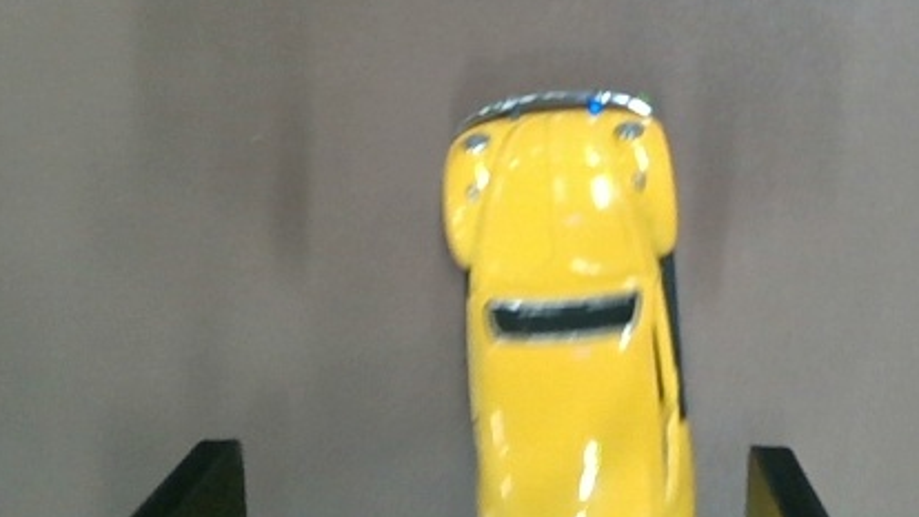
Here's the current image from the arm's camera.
(1) Lateral offset direction of the car at (571,360) relative to the TCP: left or right? Answer in JSON.
Solution: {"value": "right"}
(2) In the image, to point at the car at (571,360), up or down for the end effector? Answer in JSON.
Solution: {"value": "up"}
